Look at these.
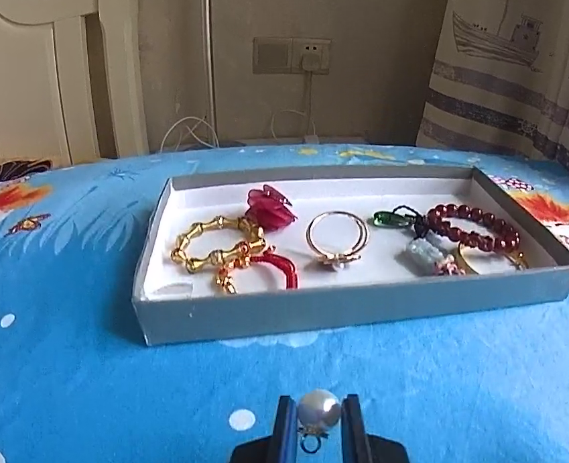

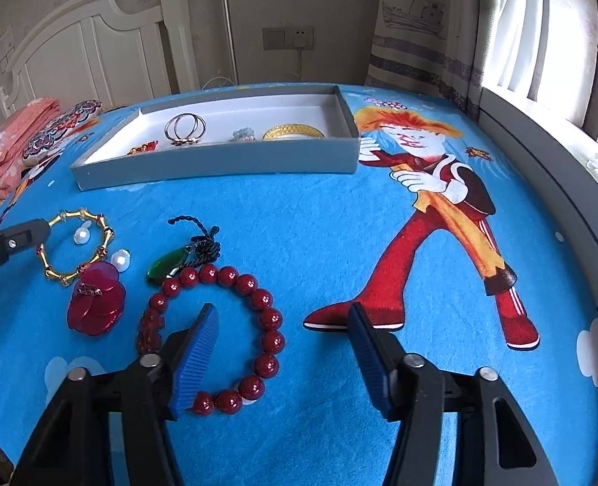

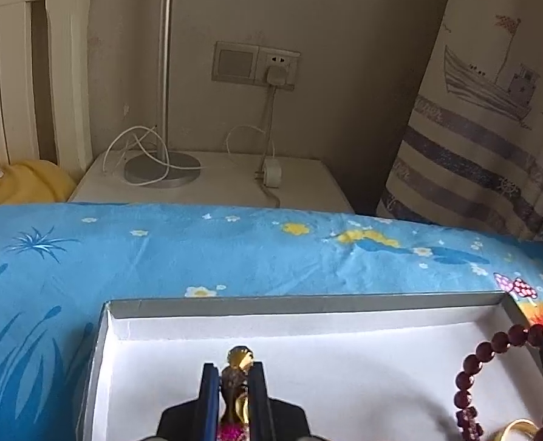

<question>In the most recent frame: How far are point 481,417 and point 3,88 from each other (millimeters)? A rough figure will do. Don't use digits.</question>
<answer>Nine hundred thirteen millimetres</answer>
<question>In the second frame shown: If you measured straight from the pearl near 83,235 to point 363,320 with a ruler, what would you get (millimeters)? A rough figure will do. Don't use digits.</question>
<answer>Two hundred eleven millimetres</answer>
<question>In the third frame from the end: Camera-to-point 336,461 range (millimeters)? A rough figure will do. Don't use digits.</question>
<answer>One hundred fifty-nine millimetres</answer>
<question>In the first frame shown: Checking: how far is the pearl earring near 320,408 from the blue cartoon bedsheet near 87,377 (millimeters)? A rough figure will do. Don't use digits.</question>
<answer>One hundred fifty-five millimetres</answer>
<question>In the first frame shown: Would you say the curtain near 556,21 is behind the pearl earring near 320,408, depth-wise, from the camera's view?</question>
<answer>Yes</answer>
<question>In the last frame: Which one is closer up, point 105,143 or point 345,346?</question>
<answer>Point 345,346</answer>
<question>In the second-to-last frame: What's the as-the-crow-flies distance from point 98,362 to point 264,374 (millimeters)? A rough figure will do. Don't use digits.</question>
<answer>Ninety-seven millimetres</answer>
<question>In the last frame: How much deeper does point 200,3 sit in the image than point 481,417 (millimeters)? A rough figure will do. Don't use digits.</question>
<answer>Four hundred seventy millimetres</answer>
